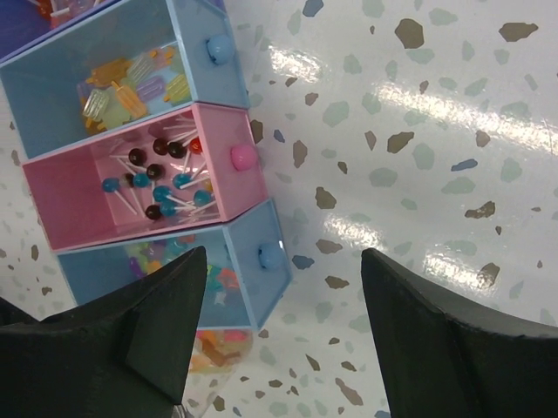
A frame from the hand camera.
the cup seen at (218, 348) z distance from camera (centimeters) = 30.5
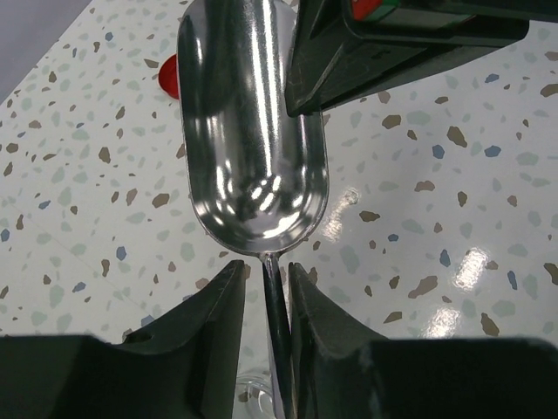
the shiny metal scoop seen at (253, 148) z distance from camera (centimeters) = 14.7
